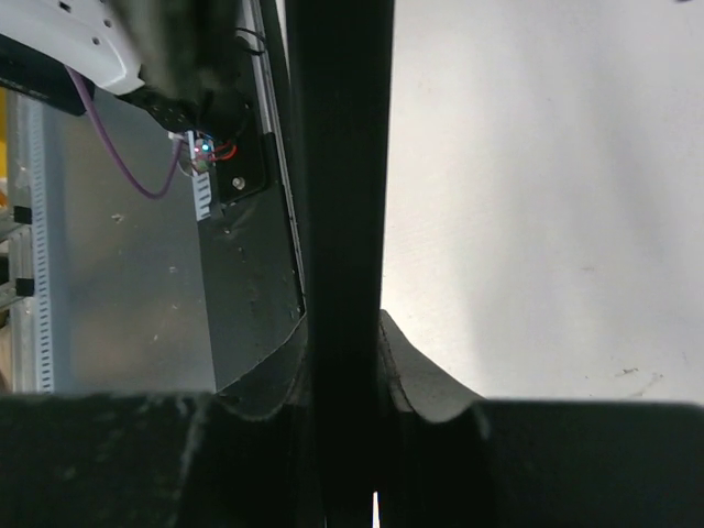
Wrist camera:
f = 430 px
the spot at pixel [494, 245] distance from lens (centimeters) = 35.4
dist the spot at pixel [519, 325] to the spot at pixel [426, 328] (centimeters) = 7.8
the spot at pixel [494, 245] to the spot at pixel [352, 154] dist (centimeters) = 31.5
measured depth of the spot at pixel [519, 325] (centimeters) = 33.9
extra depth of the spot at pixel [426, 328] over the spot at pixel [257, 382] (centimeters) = 29.1
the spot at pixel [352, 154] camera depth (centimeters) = 6.1
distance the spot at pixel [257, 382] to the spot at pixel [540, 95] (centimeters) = 35.6
